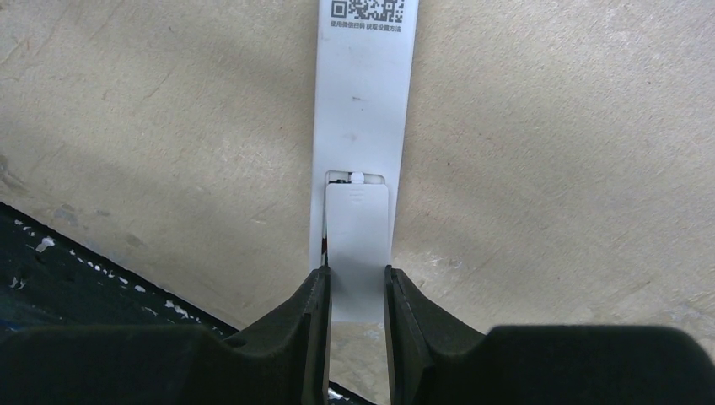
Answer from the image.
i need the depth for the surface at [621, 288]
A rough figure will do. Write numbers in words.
Seventeen centimetres.
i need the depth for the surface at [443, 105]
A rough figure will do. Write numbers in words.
Fifteen centimetres.
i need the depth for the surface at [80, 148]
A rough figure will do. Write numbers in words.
Seventeen centimetres.
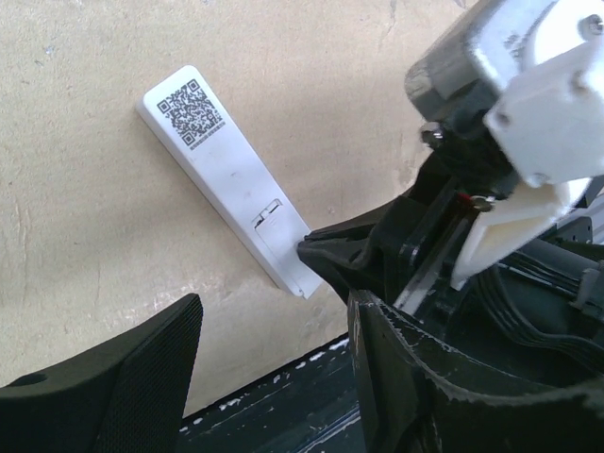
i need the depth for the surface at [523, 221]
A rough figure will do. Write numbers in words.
Eleven centimetres.
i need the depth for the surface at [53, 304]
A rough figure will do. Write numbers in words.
Twenty centimetres.
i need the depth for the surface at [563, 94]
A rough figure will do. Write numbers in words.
Eight centimetres.
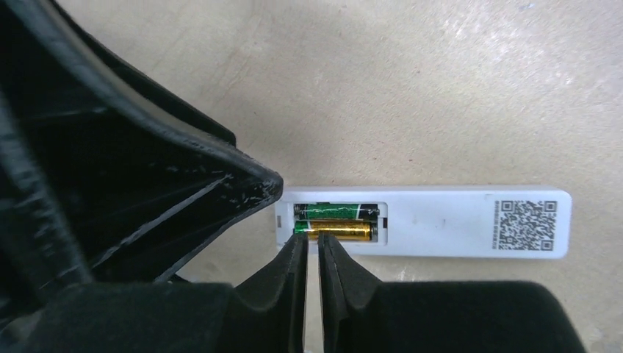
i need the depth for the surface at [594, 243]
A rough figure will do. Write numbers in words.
Seventeen centimetres.
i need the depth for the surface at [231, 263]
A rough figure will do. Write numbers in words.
Twenty-one centimetres.
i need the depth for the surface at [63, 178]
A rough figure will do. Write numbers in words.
Eight centimetres.
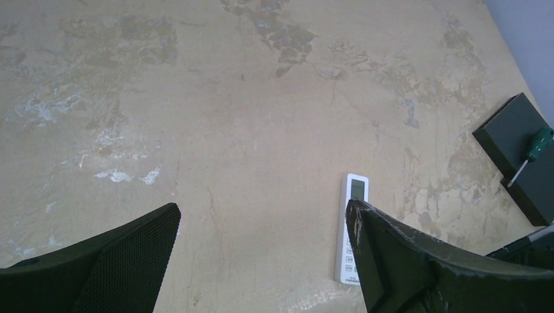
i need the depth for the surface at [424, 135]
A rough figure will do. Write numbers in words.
Forty-nine centimetres.
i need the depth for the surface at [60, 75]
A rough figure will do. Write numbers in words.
Thirty-five centimetres.
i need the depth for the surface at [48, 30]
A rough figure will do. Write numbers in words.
Thirty-six centimetres.
